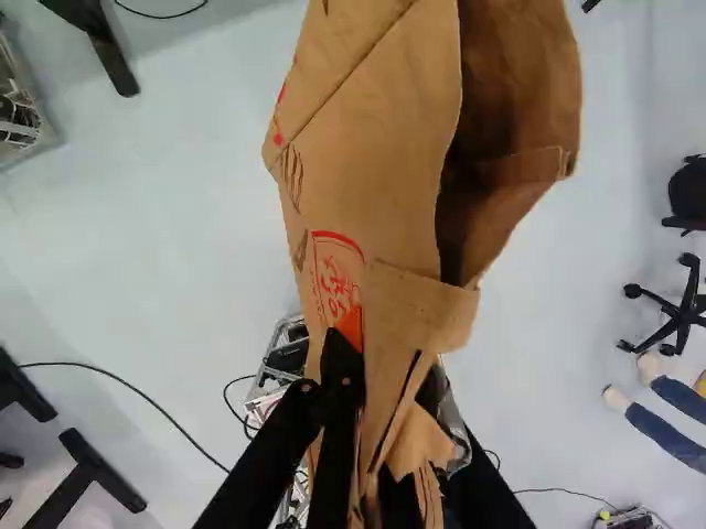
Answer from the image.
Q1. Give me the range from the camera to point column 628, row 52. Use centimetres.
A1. 107.3 cm

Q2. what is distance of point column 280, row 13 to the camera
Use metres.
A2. 0.908 m

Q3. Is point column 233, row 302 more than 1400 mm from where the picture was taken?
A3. no

